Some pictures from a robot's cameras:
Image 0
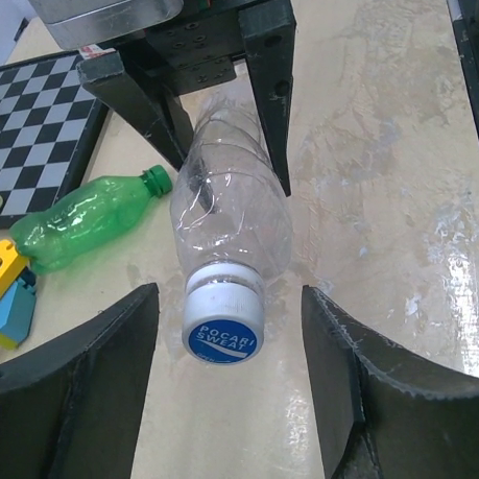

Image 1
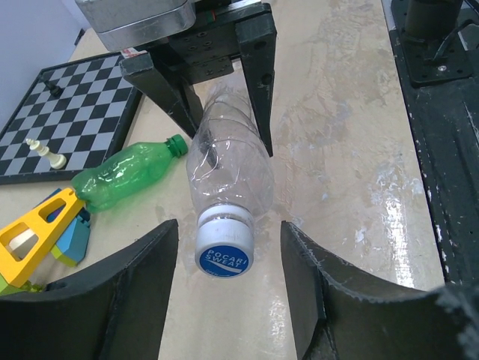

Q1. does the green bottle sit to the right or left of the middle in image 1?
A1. left

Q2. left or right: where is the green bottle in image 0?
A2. left

